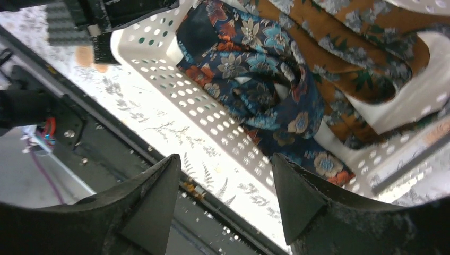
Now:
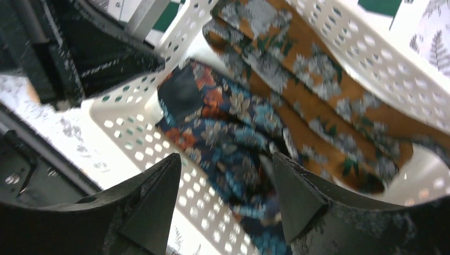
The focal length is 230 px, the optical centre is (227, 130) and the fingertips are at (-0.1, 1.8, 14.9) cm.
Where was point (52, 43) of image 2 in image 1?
out of view
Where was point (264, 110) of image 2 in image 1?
[273, 30]
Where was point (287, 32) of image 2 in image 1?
out of view
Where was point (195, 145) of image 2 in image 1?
[213, 80]
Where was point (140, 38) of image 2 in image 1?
out of view
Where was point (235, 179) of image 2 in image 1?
[250, 99]
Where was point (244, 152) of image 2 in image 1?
[258, 80]
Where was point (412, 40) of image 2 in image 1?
out of view
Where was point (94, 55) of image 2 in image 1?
out of view
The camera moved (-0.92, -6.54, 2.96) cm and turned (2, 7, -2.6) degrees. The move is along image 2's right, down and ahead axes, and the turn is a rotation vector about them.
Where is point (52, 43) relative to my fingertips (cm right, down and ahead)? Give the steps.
In image 1: out of view, so can't triangulate
Estimated depth ~ 13.4 cm
Right of the camera = (x - centre x) * depth / focal length = (52 - 227) * 13.4 / 230 = -10.2 cm
Down from the camera = (y - centre y) * depth / focal length = (43 - 130) * 13.4 / 230 = -5.1 cm
Offset = (right, down, depth) - fingertips = (-10.2, -5.1, 13.4) - (-0.1, 1.8, 14.9) = (-10.1, -6.9, -1.5) cm
Between the fingers? no
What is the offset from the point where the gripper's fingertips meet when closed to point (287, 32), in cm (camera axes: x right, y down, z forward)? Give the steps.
In image 1: out of view, so can't triangulate
Estimated depth ~ 19.8 cm
Right of the camera = (x - centre x) * depth / focal length = (287 - 227) * 19.8 / 230 = 5.2 cm
Down from the camera = (y - centre y) * depth / focal length = (32 - 130) * 19.8 / 230 = -8.4 cm
Offset = (right, down, depth) - fingertips = (5.2, -8.4, 19.8) - (-0.1, 1.8, 14.9) = (5.3, -10.2, 4.9) cm
Between the fingers? no
